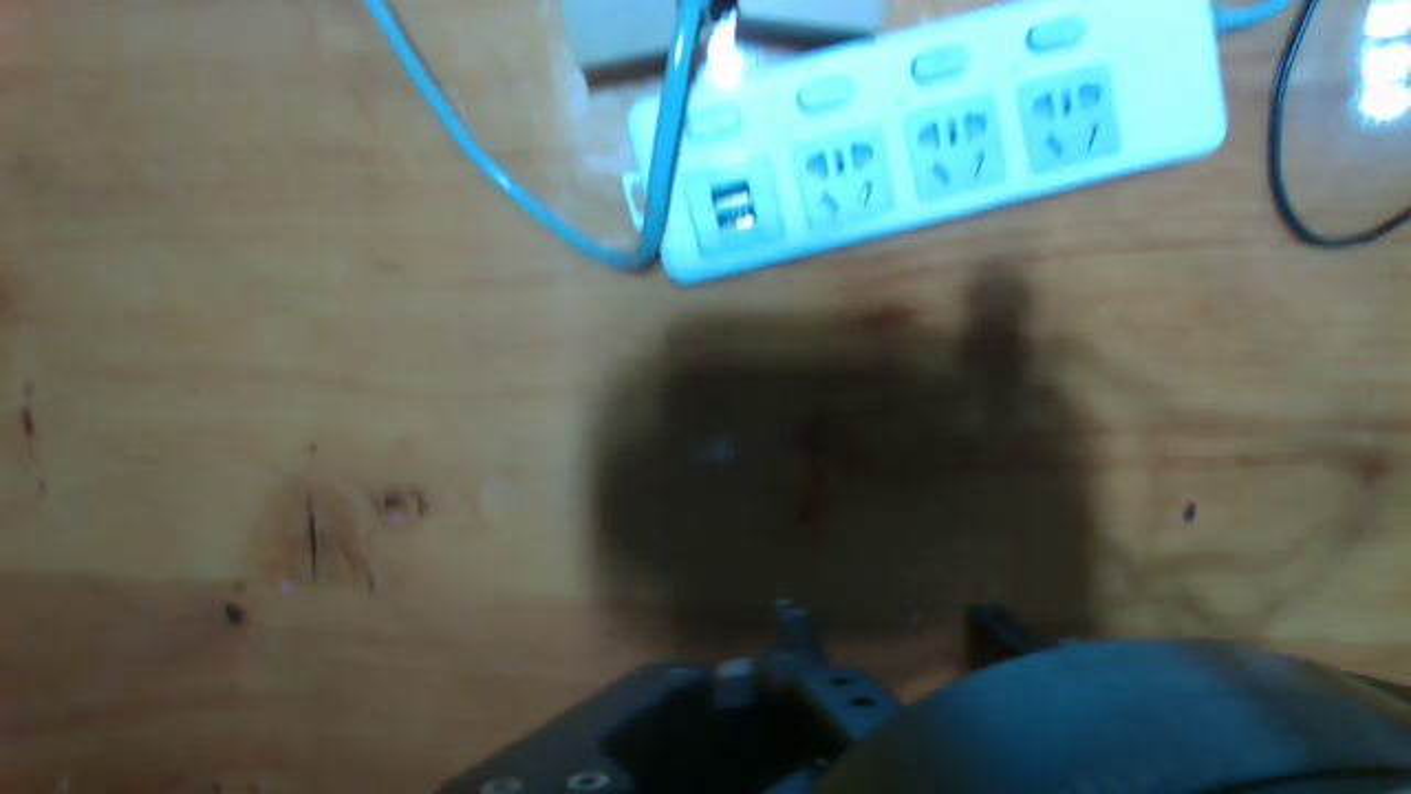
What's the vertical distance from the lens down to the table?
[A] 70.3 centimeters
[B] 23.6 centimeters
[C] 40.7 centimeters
C
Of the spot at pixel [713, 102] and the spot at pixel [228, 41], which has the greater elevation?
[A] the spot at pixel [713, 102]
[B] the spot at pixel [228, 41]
A
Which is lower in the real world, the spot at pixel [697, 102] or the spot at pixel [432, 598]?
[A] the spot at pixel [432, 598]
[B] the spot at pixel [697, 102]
A
